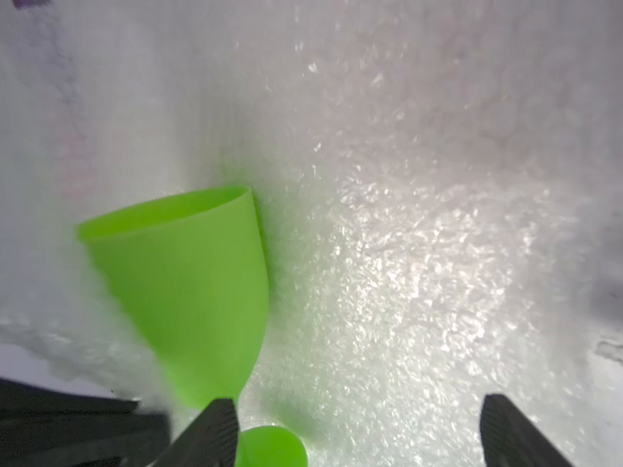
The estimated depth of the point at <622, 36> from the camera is 7 cm.
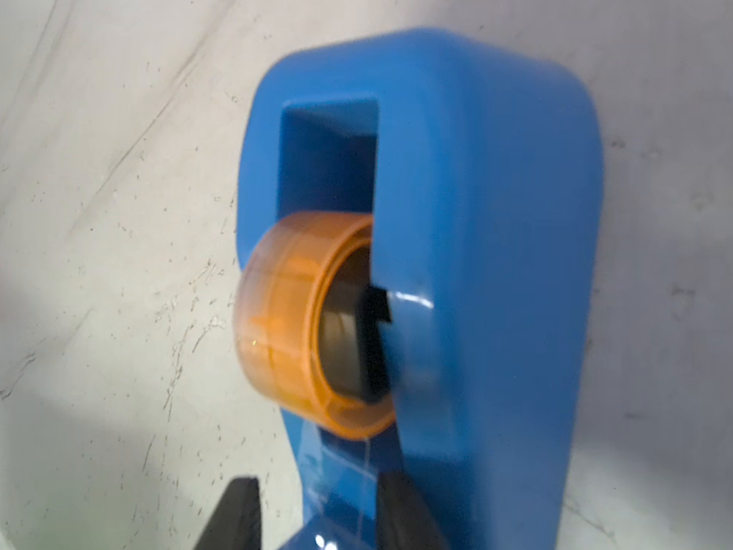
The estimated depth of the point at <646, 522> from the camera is 11 cm.
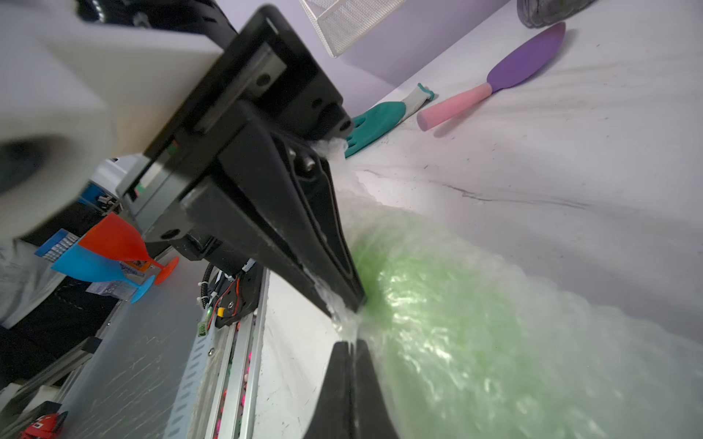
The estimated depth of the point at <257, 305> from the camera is 33 cm.
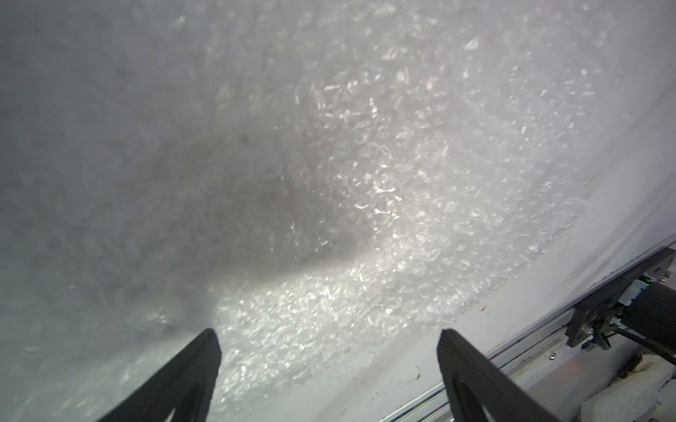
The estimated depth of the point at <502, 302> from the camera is 20 cm.
